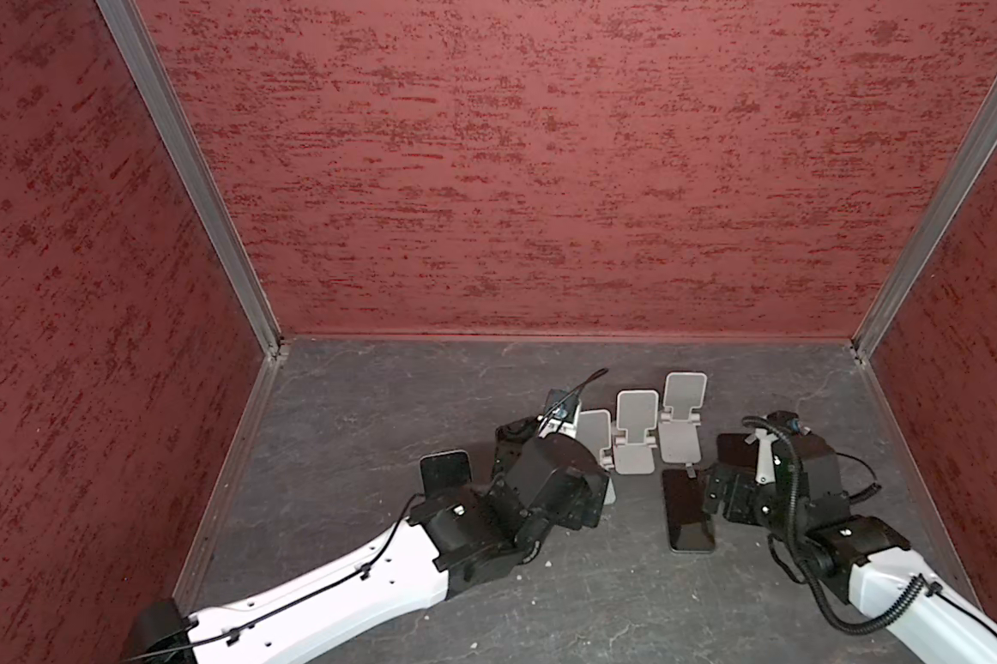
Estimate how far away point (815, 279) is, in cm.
115.5
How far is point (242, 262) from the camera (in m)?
1.10
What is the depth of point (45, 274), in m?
0.70
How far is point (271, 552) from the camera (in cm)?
94.9
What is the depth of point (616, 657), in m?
0.85
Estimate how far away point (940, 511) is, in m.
1.05
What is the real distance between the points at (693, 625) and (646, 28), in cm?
81.4
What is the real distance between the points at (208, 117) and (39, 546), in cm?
63.0
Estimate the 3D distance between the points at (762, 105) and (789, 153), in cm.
9.9
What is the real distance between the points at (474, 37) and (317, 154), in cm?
30.9
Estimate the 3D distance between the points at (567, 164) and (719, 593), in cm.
68.8
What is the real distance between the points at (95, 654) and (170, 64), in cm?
79.6
